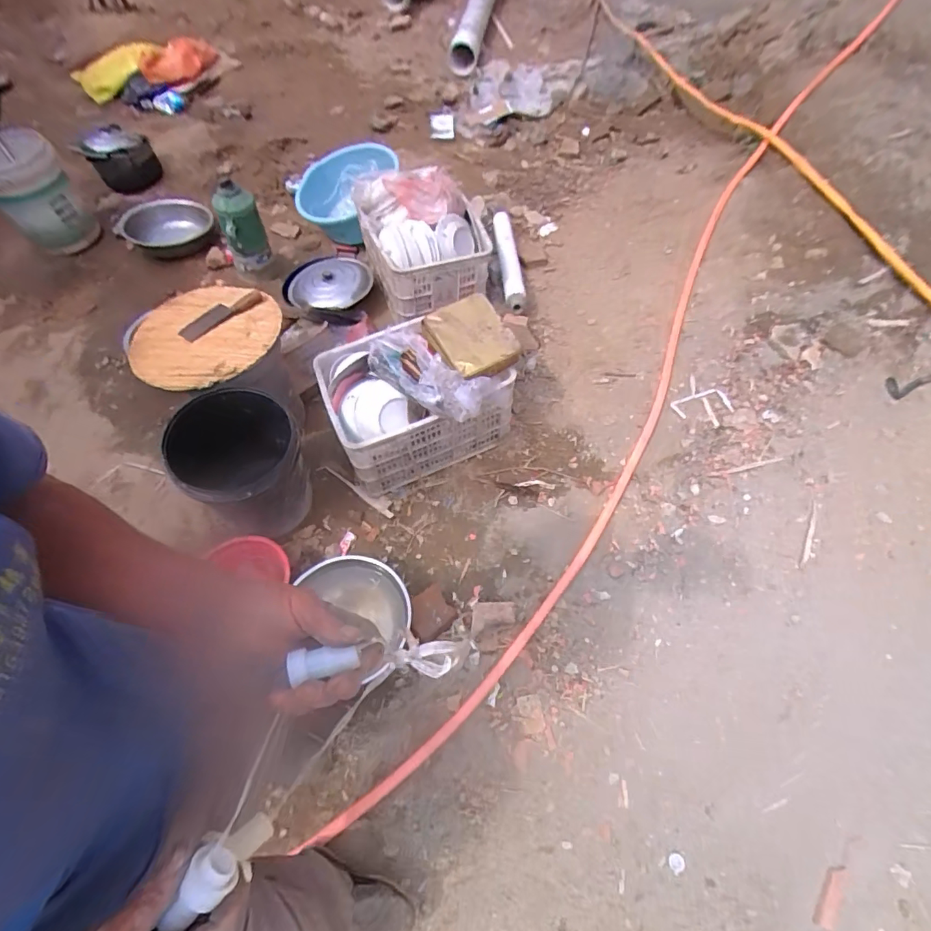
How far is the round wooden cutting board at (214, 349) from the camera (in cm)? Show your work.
Opposite edges: (129, 366), (280, 308)
True size: about 44.8 cm
Size in pixels = sqrt((280 - 129)^2 + (366 - 308)^2) = 162 px
Focal length: about 500 px
Depth = focal length * true size / size in pixels = 500 * 44.8 / 162 = 138.3 cm
